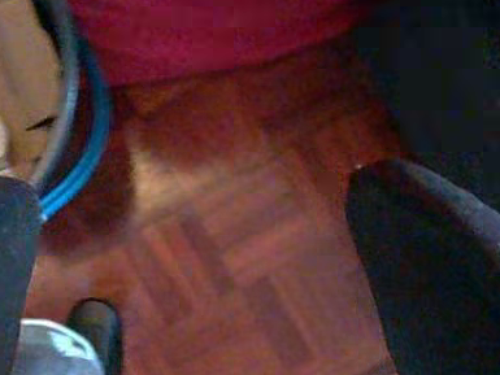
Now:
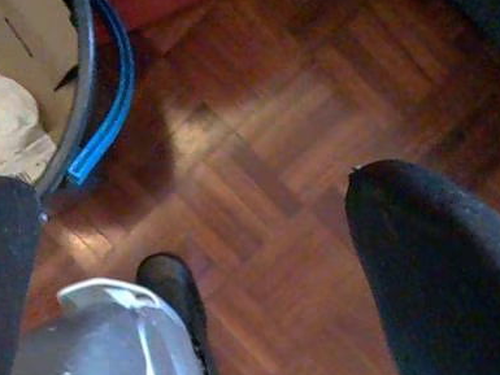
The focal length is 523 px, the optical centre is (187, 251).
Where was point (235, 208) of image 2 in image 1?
[173, 273]
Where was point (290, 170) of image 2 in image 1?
[232, 251]
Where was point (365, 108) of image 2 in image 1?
[312, 212]
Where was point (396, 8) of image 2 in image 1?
[359, 132]
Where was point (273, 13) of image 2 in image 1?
[250, 107]
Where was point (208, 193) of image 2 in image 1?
[151, 253]
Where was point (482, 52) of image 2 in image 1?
hidden
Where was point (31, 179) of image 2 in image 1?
out of view
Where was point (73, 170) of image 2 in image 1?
hidden
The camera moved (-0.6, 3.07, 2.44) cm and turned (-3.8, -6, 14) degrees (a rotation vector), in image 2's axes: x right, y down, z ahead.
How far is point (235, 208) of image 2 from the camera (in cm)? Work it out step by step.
Same point in image 1: (173, 273)
Lens distortion: small
Corrected for the turn = (173, 273) rotated by (3.8, 6, -14) degrees = (229, 235)
Disparity in y = 235 - 208 = 27 px
Pixels from centre = 235 - 251 = -16 px
Depth = (focal length * move down - pixels from centre * move ahead) / disparity = (523 * 3.07 - (-16) * 2.44) / 27 = (1605.61 - (-39.04)) / 27 = 1644.65 / 27 = 60.9 cm
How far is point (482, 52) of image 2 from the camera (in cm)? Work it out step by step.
Same point in image 1: hidden, so can't triangulate
Estimated depth ~ 58.0 cm
